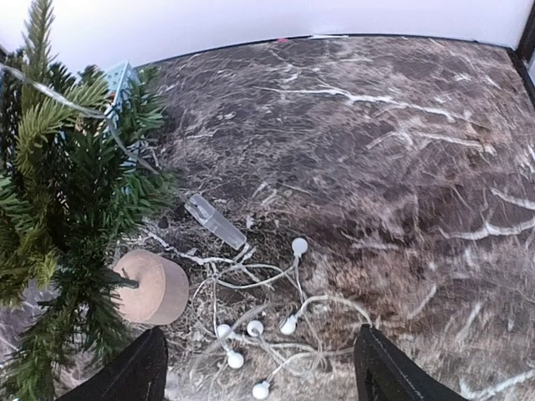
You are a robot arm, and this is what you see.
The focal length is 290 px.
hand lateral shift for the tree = 4.3 in to the left.
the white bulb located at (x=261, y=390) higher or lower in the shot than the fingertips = Lower.
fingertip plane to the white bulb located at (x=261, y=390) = 2.8 in.
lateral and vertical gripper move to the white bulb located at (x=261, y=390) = 0.0 in to the right, 7.0 in down.
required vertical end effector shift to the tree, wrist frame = 1.1 in up.
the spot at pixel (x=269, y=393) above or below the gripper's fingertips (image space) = Below.
